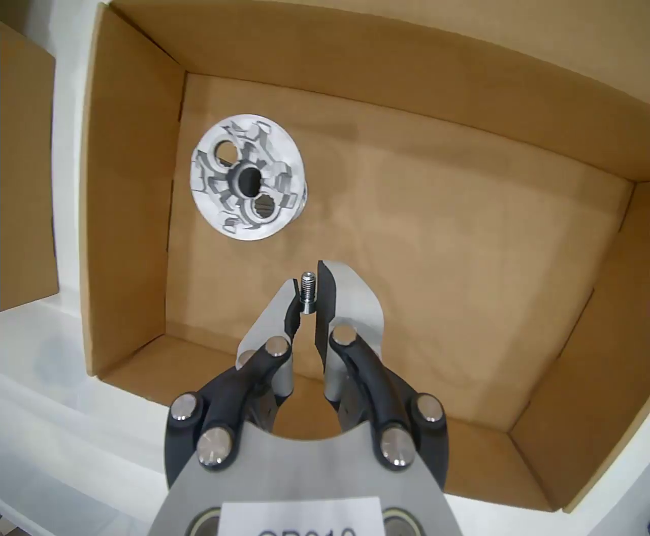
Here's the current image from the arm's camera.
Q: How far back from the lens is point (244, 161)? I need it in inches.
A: Somewhere near 4.4 in.
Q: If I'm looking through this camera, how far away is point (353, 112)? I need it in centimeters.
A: I'd say 14.9 cm.
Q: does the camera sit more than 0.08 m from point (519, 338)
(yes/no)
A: Yes.
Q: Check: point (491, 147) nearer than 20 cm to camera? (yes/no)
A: Yes.
